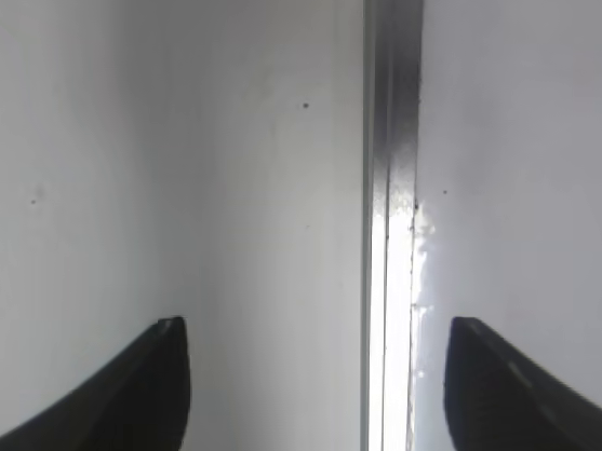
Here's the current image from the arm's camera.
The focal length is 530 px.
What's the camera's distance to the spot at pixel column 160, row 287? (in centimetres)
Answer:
21.9 centimetres
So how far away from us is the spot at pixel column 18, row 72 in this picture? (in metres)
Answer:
0.197 metres
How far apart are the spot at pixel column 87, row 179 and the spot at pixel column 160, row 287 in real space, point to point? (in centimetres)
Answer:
5.2 centimetres
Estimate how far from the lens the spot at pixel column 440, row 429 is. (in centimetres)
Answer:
22.7 centimetres
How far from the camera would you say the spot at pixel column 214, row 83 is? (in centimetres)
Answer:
19.4 centimetres
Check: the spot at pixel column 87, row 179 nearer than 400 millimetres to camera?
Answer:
yep
